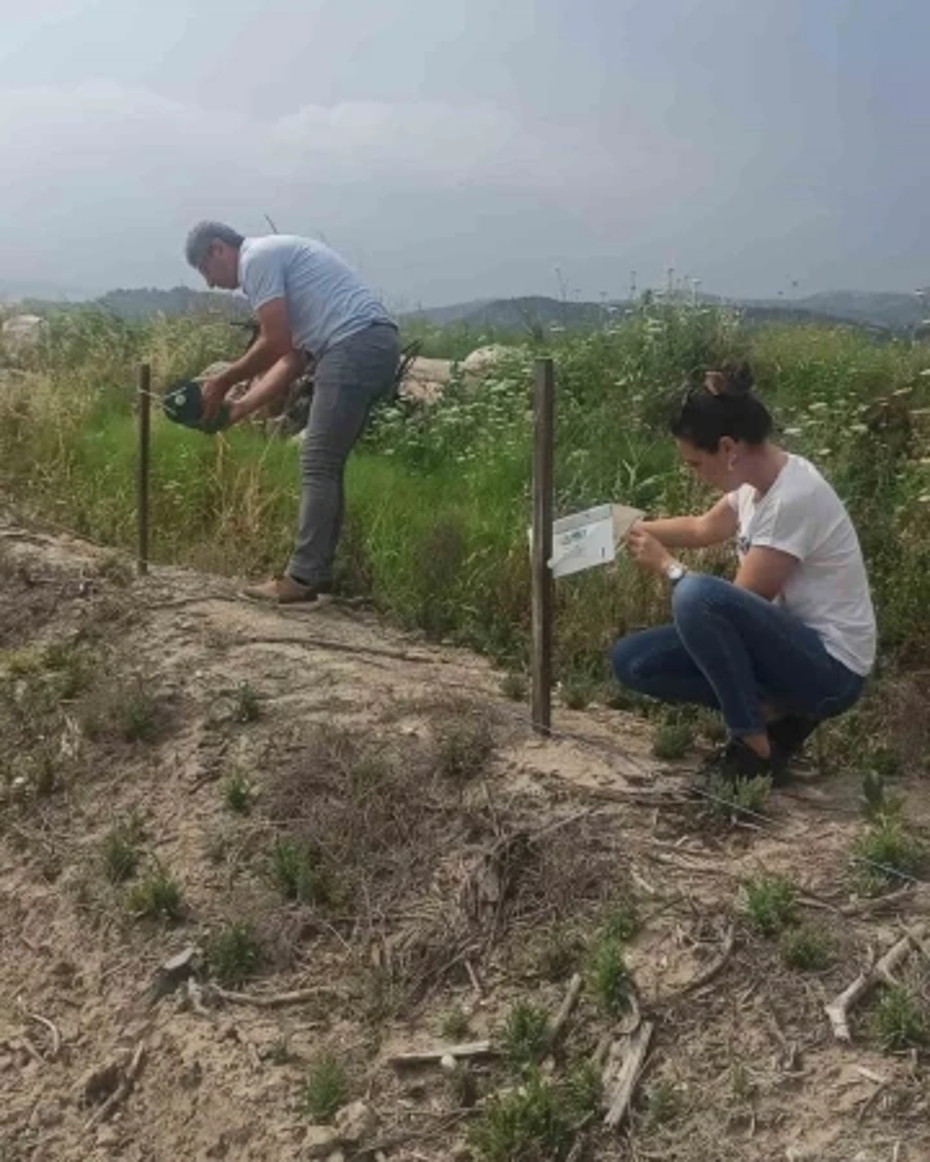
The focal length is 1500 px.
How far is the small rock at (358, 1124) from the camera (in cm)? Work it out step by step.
Opposite edges: (355, 1100), (355, 1142)
Physical size ≈ 8.8 cm
Size in pixels = 1142 - 1100 = 42 px
Distance from the camera = focal length × physical size / size in pixels = 1500 × 8.8 / 42 = 314.3 cm
